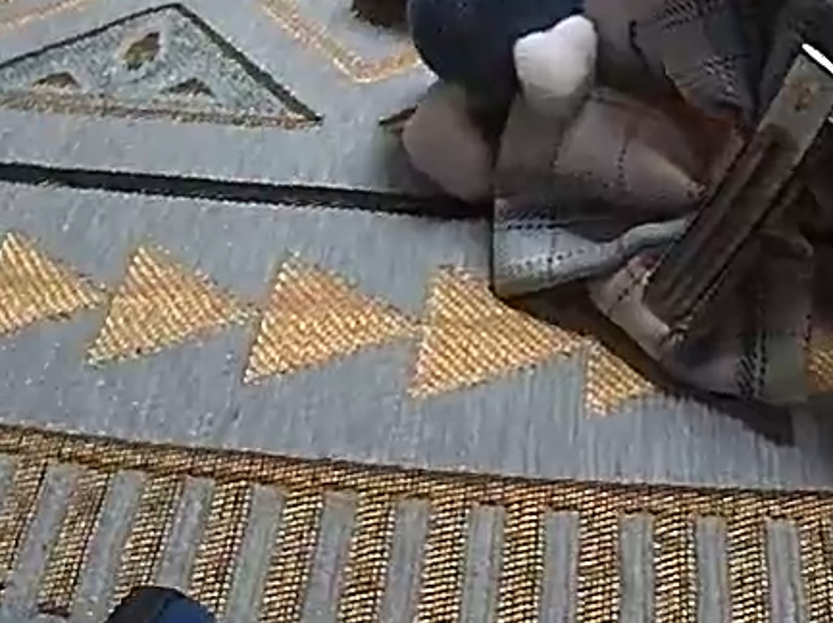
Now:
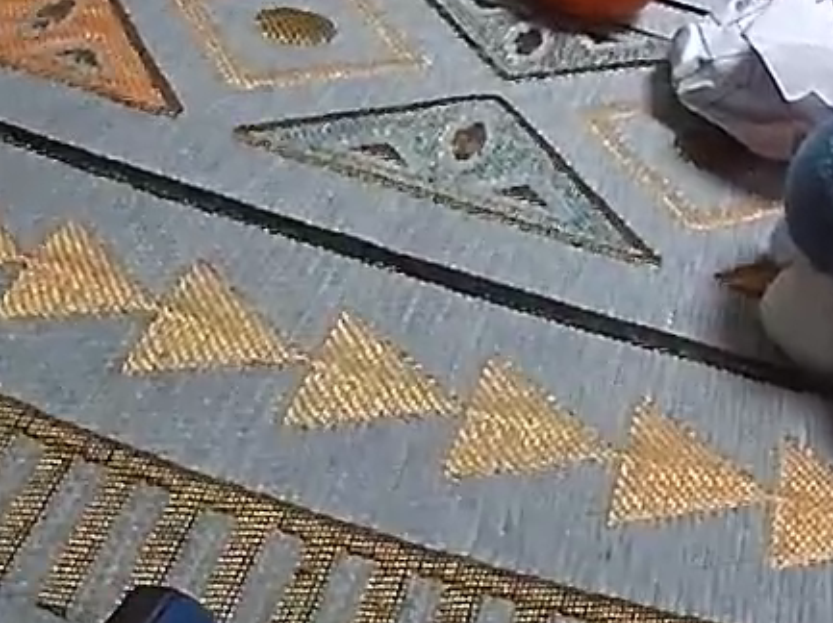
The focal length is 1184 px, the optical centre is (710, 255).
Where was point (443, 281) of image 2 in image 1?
[104, 185]
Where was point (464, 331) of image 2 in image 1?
[119, 227]
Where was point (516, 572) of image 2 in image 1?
[150, 442]
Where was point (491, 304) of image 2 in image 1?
[148, 196]
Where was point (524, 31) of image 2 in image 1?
out of view
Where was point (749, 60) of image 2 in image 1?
out of view
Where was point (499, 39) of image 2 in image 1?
out of view
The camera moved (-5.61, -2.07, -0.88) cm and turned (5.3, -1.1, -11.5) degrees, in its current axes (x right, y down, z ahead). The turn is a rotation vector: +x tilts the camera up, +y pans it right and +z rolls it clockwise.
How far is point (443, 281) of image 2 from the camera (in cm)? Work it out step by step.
In image 1: (104, 185)
Lens distortion: too large to triangulate
Depth by eye: about 20.7 cm
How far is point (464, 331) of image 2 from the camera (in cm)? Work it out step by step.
In image 1: (119, 227)
Lens distortion: too large to triangulate
Depth by eye: about 19.9 cm
